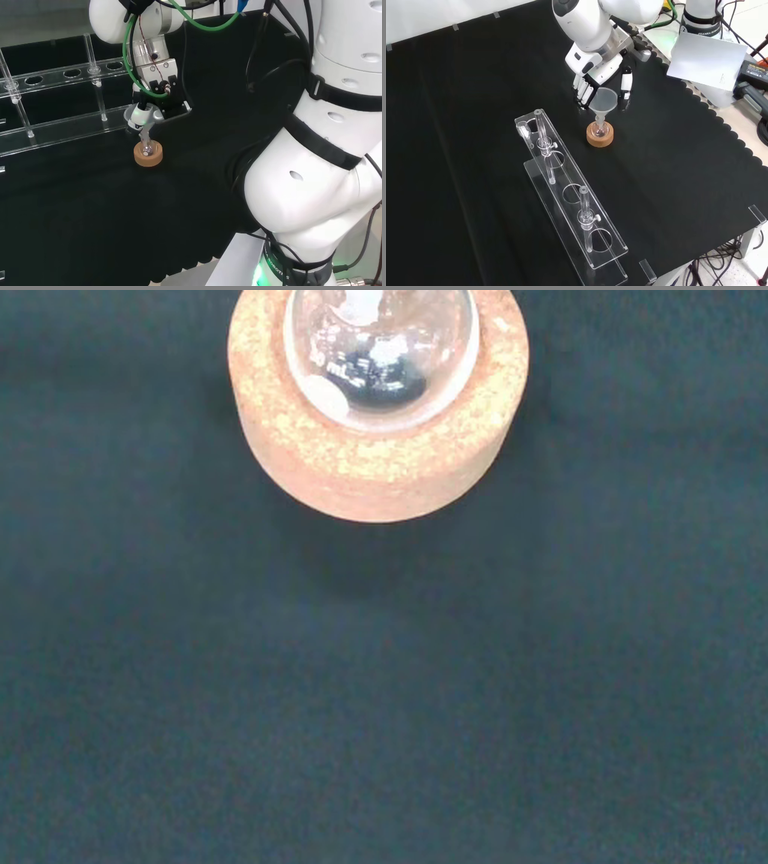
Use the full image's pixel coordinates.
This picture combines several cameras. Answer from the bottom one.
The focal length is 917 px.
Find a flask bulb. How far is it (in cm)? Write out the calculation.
Pixel: (381, 333)
Endpoints: (291, 296), (470, 296)
Apparent span = 470 - 291 = 179 px
Actual span ≈ 4.5 cm
Distance = focal length * actual span / apparent span = 917 * 4.5 / 179 = 23.1 cm
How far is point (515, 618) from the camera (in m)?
0.24
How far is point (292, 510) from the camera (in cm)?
25.3
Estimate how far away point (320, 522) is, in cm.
25.2
